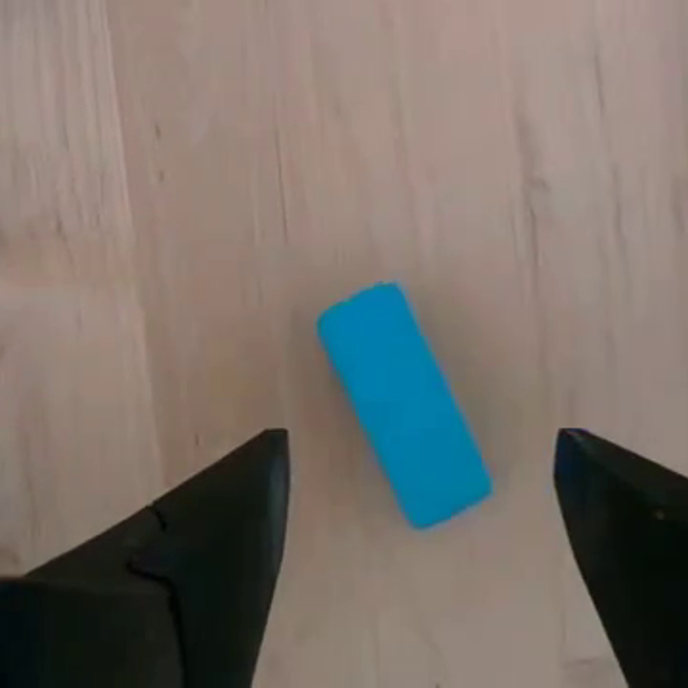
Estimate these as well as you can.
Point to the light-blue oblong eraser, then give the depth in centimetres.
(404, 404), 14.5 centimeters

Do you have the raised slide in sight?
No

